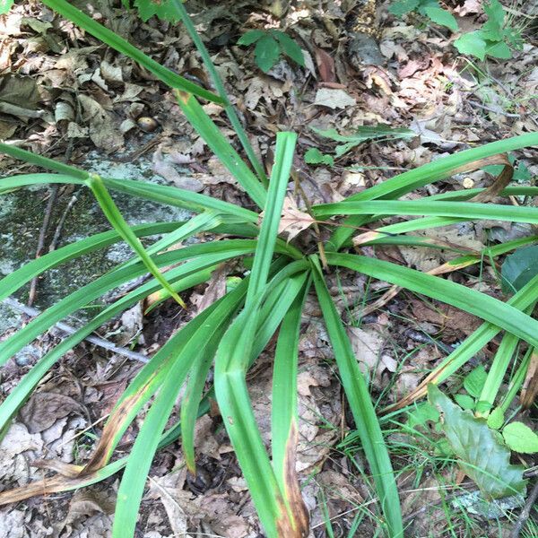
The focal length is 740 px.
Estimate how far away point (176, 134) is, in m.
1.04
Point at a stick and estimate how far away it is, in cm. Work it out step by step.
Pixel: (42, 240)
Edge pixels: (29, 306), (54, 185)
Apparent span = sqrt((54 - 29)^2 + (306 - 185)^2) = 124 px
Actual span: about 14.3 cm
Depth = focal length * actual span / apparent span = 740 * 14.3 / 124 = 85.3 cm
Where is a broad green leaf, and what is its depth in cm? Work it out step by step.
Pixel: (159, 420)
Edge pixels: (112, 535), (236, 293)
Apparent span = sqrt((236 - 112)^2 + (535 - 293)^2) = 272 px
Actual span: about 23.7 cm
Depth = focal length * actual span / apparent span = 740 * 23.7 / 272 = 64.5 cm
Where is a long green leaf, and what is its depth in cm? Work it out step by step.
Pixel: (360, 408)
Edge pixels: (314, 257), (400, 534)
Apparent span = sqrt((400 - 314)^2 + (534 - 257)^2) = 290 px
Actual span: about 27.8 cm
Depth = focal length * actual span / apparent span = 740 * 27.8 / 290 = 70.9 cm
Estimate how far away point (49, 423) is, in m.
0.78
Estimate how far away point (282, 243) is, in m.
0.81
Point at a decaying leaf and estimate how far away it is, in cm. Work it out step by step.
Pixel: (478, 449)
Edge pixels: (429, 386), (514, 494)
Apparent span = sqrt((514 - 429)^2 + (494 - 386)^2) = 137 px
Actual span: about 12.7 cm
Depth = focal length * actual span / apparent span = 740 * 12.7 / 137 = 68.6 cm
